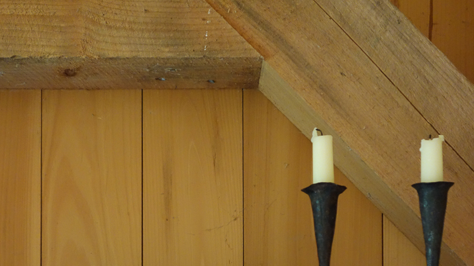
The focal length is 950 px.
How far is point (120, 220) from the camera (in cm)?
119.3
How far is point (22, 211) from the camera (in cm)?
119.1
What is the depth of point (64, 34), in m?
1.061
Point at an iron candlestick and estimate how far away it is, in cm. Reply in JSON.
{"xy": [432, 247], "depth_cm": 97.0}
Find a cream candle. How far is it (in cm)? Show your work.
Position in the image: (322, 158)
Endpoints: (317, 129), (324, 181)
Size in pixels = √((324 - 317)² + (181 - 129)²) = 52 px
Real size ≈ 5.5 cm
Distance = focal length × real size / size in pixels = 950 × 5.5 / 52 = 100.5 cm
